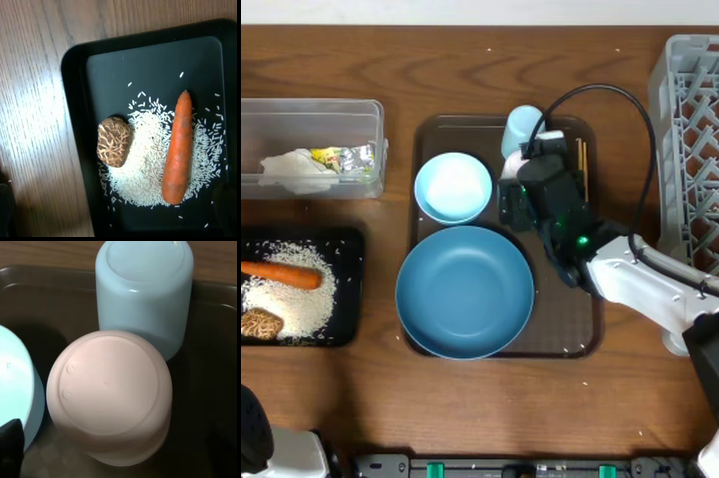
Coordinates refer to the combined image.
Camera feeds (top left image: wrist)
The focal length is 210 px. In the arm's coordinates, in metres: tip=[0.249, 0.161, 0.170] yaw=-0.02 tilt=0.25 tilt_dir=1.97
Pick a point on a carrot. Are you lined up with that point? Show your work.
Carrot: pixel (178, 145)
Where the gripper would land: (128, 114)
Error right in the image ≈ 0.060 m
Error up in the image ≈ -0.030 m
Image right, in the arm's axes = (cos(yaw), sin(yaw)) = (cos(-0.02), sin(-0.02)) = (1.000, -0.020)
Image up, in the arm's axes = (-sin(yaw), cos(yaw)) = (0.020, 1.000)
Move = error right * image right + error up * image up = 0.060 * (1.000, -0.020) + (-0.030) * (0.020, 1.000) = (0.059, -0.031) m
Goal = tip + move = (0.249, 0.161) + (0.059, -0.031) = (0.308, 0.130) m
Length of the move = sqrt(0.059^2 + (-0.031)^2) = 0.067 m
Lined up (within 0.02 m)? 0.067 >= 0.02, so no
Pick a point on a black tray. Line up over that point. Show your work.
Black tray: pixel (75, 132)
Where the gripper would land: (128, 114)
Error right in the image ≈ -0.060 m
Error up in the image ≈ -0.018 m
Image right, in the arm's axes = (cos(yaw), sin(yaw)) = (cos(-0.02), sin(-0.02)) = (1.000, -0.020)
Image up, in the arm's axes = (-sin(yaw), cos(yaw)) = (0.020, 1.000)
Move = error right * image right + error up * image up = -0.060 * (1.000, -0.020) + (-0.018) * (0.020, 1.000) = (-0.060, -0.017) m
Goal = tip + move = (0.249, 0.161) + (-0.060, -0.017) = (0.189, 0.144) m
Length of the move = sqrt((-0.060)^2 + (-0.017)^2) = 0.062 m
Lined up to begin with (within 0.02 m)? 0.062 >= 0.02, so no
